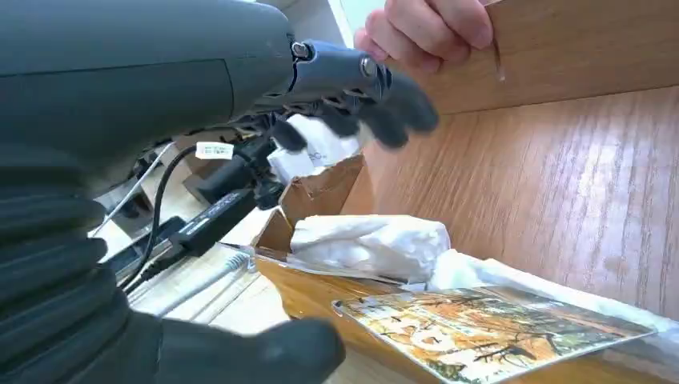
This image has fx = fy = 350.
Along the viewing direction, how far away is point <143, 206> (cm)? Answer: Maybe 60.0 cm.
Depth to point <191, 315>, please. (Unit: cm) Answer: The camera is 30.4 cm from point <191, 315>.
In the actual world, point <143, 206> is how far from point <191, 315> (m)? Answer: Around 0.372 m.
